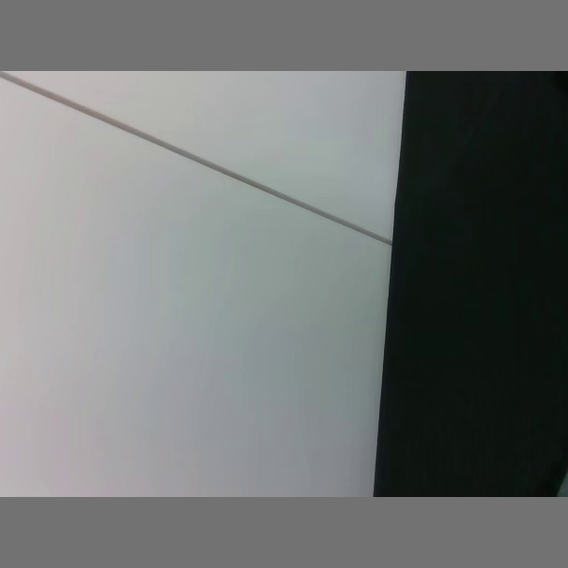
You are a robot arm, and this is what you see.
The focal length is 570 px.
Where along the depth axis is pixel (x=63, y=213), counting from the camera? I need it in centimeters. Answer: 40.2
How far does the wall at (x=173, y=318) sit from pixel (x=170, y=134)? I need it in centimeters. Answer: 15.8
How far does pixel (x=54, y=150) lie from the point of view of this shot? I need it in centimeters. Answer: 41.6
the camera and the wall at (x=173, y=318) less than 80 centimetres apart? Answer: Yes.
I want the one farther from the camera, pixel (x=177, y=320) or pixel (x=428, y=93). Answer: pixel (x=428, y=93)
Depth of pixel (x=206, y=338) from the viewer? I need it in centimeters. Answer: 41.8
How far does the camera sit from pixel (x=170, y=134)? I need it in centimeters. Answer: 46.7
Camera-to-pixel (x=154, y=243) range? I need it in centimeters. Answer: 42.5
